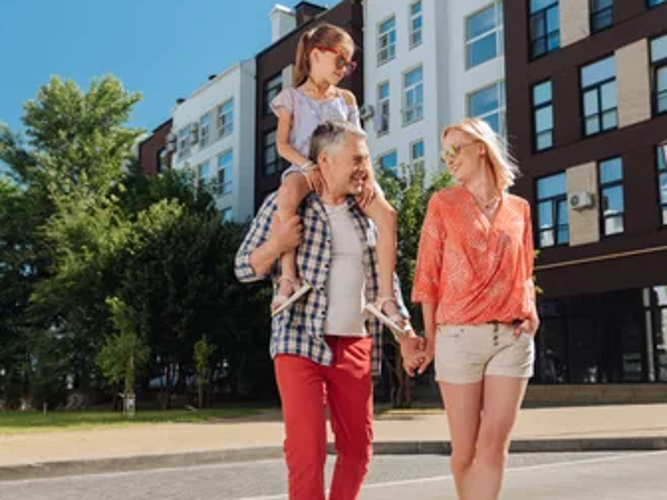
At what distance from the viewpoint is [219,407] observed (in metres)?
27.9

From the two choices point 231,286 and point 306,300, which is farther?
point 231,286

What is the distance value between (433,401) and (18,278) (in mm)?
21830

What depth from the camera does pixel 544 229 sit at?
2781 centimetres

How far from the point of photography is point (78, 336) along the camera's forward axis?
97.8ft

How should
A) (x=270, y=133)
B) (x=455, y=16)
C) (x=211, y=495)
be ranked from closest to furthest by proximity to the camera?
(x=211, y=495) < (x=455, y=16) < (x=270, y=133)

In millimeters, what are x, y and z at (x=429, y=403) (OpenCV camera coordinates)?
(2900, 4630, 25098)

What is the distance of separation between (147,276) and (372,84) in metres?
14.0

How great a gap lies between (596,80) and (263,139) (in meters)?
20.5

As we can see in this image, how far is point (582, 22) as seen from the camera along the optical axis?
2753 cm

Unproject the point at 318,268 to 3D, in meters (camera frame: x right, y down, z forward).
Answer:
(-0.06, 0.08, 3.68)

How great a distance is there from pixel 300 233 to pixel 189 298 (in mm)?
24450

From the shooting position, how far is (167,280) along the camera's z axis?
27.7 metres

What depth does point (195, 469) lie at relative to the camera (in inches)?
393

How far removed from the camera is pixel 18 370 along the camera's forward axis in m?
37.6

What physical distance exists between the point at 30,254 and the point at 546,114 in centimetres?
2350

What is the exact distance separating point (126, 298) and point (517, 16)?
16.7m

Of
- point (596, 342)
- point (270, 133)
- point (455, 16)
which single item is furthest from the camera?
point (270, 133)

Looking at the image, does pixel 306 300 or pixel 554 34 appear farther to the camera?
pixel 554 34

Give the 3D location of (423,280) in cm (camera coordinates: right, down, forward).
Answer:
(42, 14, 388)

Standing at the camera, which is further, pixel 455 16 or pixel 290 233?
pixel 455 16

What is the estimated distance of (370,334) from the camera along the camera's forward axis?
12.9 feet

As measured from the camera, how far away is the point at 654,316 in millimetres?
23684
